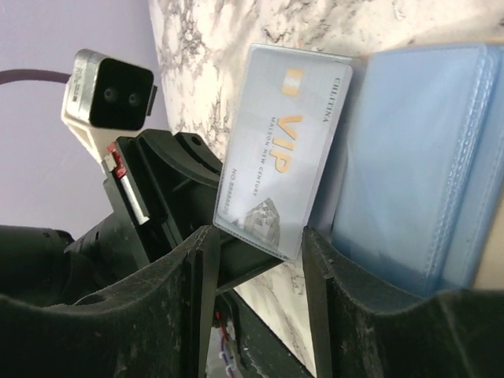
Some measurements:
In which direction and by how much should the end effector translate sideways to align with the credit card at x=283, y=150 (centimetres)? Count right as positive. 1.0
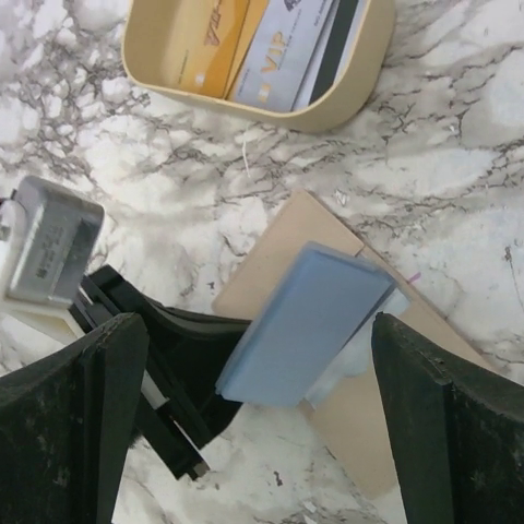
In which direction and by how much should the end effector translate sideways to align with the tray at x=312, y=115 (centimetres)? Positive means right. 2.7
